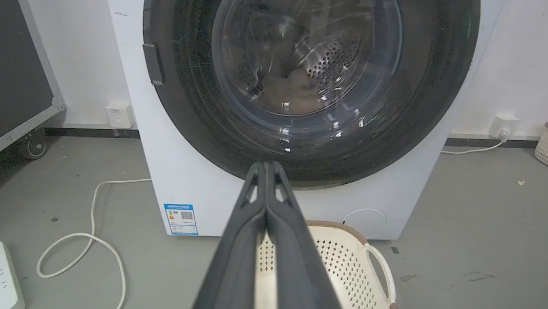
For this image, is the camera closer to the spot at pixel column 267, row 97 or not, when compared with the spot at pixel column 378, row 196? yes
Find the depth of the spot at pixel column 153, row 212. about 74.5 cm
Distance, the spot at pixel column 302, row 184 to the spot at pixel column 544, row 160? about 125.5 cm
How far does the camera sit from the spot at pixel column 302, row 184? about 49.1 cm
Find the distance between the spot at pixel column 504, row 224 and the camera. about 75.9 cm
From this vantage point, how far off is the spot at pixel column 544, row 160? about 104.4 cm
